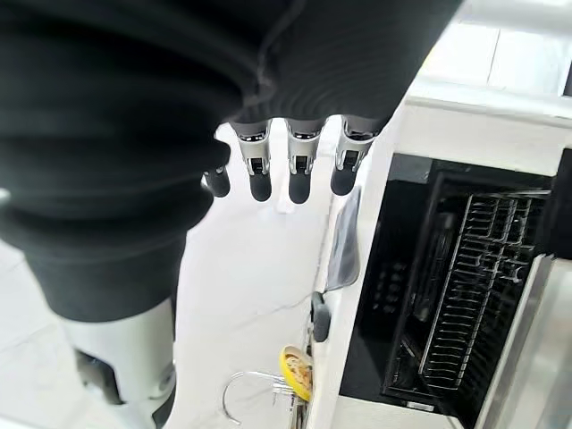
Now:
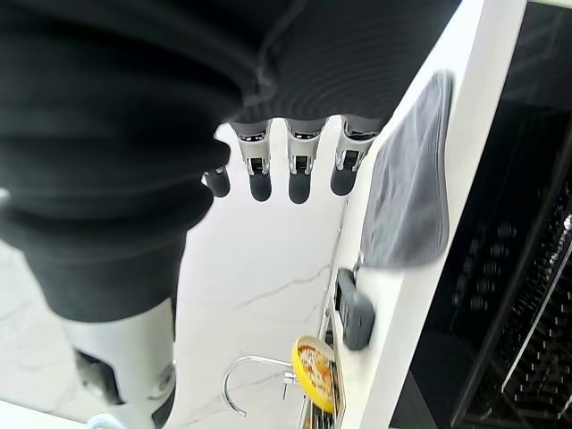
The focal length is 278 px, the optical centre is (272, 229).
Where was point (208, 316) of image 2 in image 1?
[211, 337]
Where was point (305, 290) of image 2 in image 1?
[291, 314]
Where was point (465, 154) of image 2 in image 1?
[367, 225]
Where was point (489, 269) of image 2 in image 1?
[392, 288]
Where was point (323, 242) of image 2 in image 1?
[305, 275]
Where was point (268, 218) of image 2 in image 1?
[263, 255]
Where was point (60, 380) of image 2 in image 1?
[75, 396]
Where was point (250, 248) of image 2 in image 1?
[248, 279]
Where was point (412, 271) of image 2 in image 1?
[346, 287]
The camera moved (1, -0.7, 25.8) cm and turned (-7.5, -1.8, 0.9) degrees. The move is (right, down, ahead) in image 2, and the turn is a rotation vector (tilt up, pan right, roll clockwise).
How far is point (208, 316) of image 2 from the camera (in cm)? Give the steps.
In image 1: (211, 337)
Lens distortion: small
With the camera's turn undone = (211, 337) rotated by (7.5, 1.8, -0.9) degrees = (224, 297)
Shift in y = 297 − 316 = -19 px
Pixels from centre = 297 − 229 = 68 px
Depth = (focal length × move down − pixels from centre × move ahead) ÷ shift = (278 × (-0.7) − 68 × 25.8) ÷ (-19) = (-194.6 − 1754.4) ÷ (-19) = -1949 ÷ (-19) = 102.6 cm
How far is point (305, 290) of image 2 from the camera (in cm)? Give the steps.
In image 1: (291, 314)
Lens distortion: small
With the camera's turn undone = (291, 314) rotated by (7.5, 1.8, -0.9) degrees = (300, 275)
Shift in y = 275 − 290 = -15 px
Pixels from centre = 275 − 229 = 46 px
Depth = (focal length × move down − pixels from centre × move ahead) ÷ shift = (278 × (-0.7) − 46 × 25.8) ÷ (-15) = (-194.6 − 1186.8) ÷ (-15) = -1381.4 ÷ (-15) = 92.1 cm
